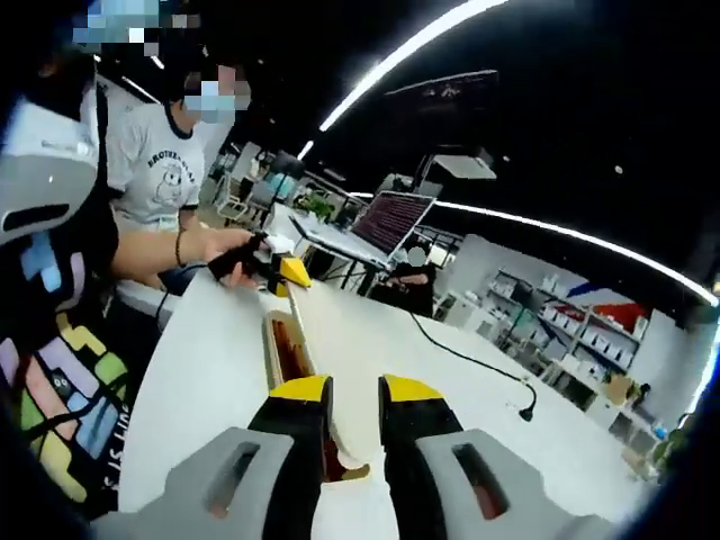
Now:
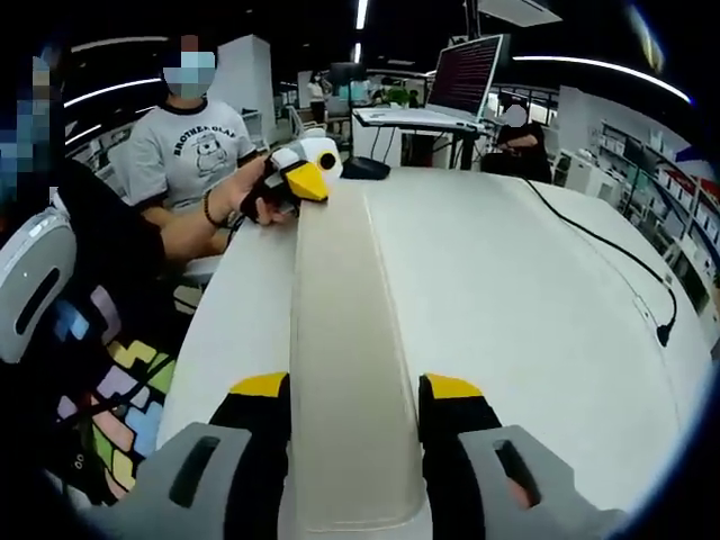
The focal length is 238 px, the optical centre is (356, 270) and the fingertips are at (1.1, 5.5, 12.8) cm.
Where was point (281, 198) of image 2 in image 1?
[256, 271]
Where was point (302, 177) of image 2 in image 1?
[295, 266]
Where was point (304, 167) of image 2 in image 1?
[294, 259]
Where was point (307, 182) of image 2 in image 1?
[298, 272]
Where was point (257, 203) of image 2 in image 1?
[236, 266]
